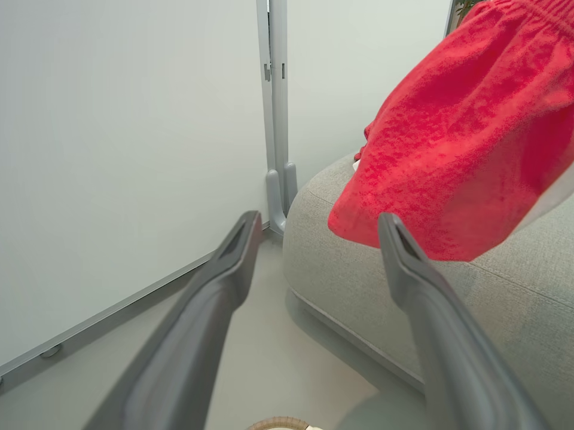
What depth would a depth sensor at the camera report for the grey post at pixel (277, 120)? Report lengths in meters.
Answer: 0.743 metres.
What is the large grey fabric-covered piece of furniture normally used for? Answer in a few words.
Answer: Sitting on
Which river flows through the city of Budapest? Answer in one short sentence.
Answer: The Danube flows through Budapest.
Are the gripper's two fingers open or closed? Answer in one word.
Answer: Open
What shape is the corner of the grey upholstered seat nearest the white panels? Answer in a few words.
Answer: Rounded, gently curved
